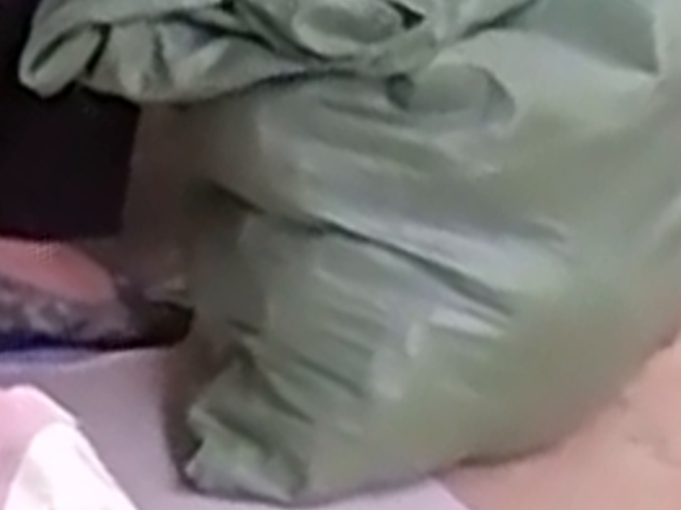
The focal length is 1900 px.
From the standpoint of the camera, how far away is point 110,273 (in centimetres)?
179.0

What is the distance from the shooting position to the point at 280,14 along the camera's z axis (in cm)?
134.9

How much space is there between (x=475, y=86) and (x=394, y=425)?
27.2cm

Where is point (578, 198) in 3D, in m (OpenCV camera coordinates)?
(0.182, -0.044, 1.440)

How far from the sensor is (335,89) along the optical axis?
1.401 meters

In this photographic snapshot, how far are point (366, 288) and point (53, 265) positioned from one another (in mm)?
396

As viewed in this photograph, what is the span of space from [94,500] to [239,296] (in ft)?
1.013

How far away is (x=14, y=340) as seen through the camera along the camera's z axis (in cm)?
171.4

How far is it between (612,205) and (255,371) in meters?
0.311

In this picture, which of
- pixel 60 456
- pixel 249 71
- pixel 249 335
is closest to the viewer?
pixel 60 456

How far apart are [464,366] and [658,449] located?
0.866 feet

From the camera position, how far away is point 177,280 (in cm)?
181.9

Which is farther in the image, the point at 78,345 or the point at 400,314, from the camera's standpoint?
the point at 78,345

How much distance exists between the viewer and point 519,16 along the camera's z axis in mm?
1537

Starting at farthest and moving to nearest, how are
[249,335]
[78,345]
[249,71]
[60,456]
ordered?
[78,345] → [249,335] → [249,71] → [60,456]

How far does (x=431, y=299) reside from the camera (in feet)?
4.759

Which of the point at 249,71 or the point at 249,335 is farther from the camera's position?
the point at 249,335

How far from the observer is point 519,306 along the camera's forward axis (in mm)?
1467

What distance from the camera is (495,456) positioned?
1589 millimetres

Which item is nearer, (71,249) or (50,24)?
(50,24)

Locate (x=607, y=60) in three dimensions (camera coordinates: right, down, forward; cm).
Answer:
(21.2, -15.4, 149.5)

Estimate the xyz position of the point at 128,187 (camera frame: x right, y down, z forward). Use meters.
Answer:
(-0.198, -0.063, 1.798)

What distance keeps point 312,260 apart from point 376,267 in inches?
1.94
